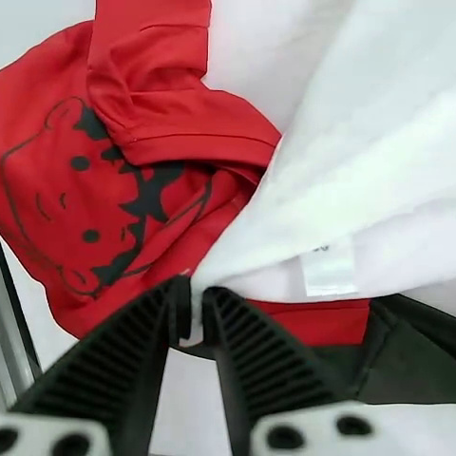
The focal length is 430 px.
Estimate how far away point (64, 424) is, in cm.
7.2
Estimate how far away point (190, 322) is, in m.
0.129
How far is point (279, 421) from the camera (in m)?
0.074
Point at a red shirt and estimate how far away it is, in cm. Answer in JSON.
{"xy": [92, 191], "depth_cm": 25.0}
